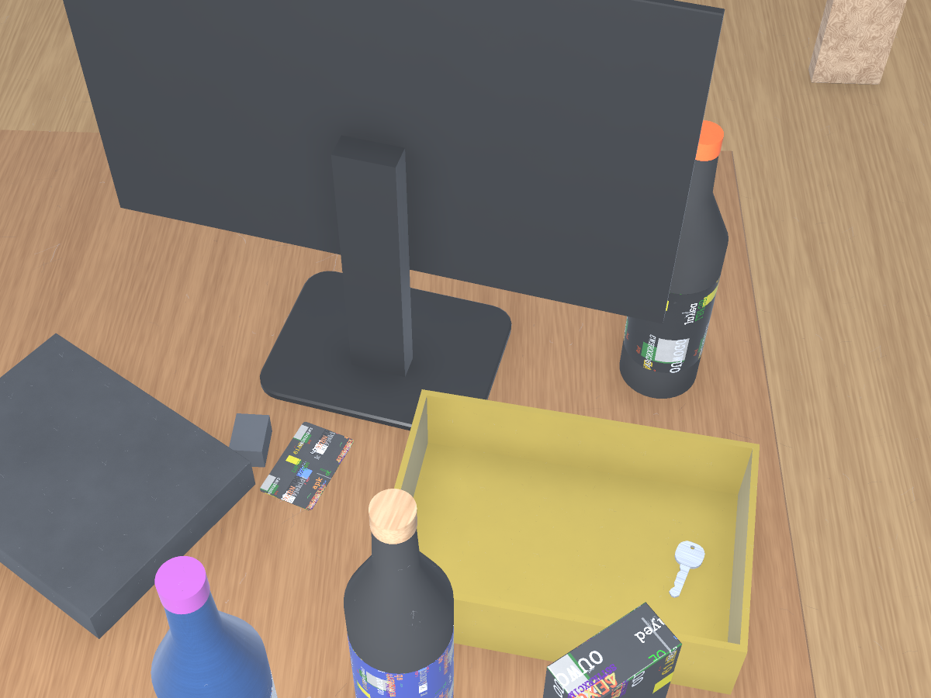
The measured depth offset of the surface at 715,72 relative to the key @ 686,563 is 171.8 centimetres.
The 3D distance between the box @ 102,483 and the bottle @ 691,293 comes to 54.3 centimetres.
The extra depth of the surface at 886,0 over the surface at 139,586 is 155.6 centimetres.
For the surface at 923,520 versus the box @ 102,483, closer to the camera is the box @ 102,483.
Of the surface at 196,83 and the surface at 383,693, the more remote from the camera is the surface at 196,83.
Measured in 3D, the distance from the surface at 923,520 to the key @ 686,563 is 112.3 centimetres.
